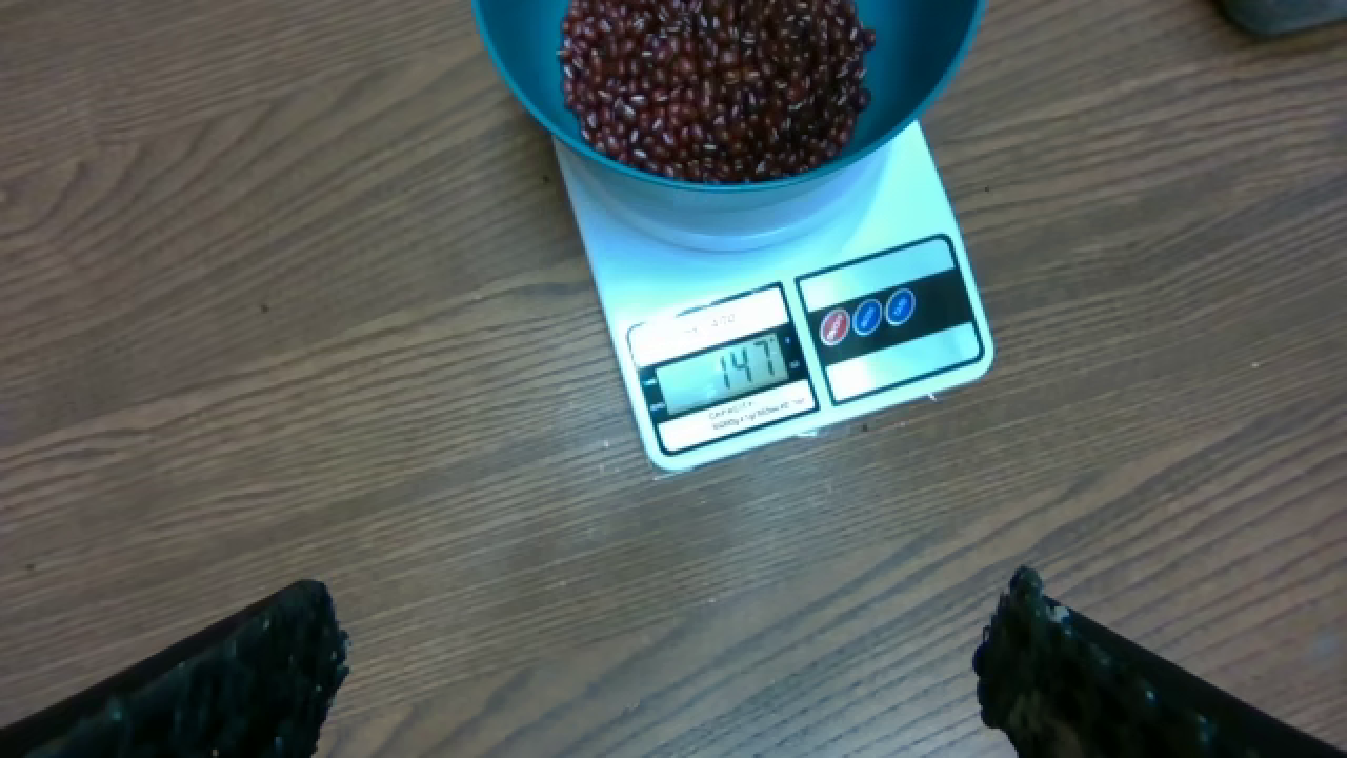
Whats the length of the display at x=737, y=369
No need to be exact. Reply in plain English.
My estimate is 0.05 m.
Planning a pinch grasp: is the display at x=737, y=369 narrower than the 0.0099 m finger gap? (Y/N)
N
Estimate, in the real 3D scene, the distance from the blue bowl at x=914, y=45 to the display at x=737, y=369. No need to be exact. Reply in plain English.
~0.14 m
Compute the depth of the blue bowl at x=914, y=45 in camera coordinates. No need to be exact. Reply in plain English.
The blue bowl at x=914, y=45 sits about 0.25 m away.
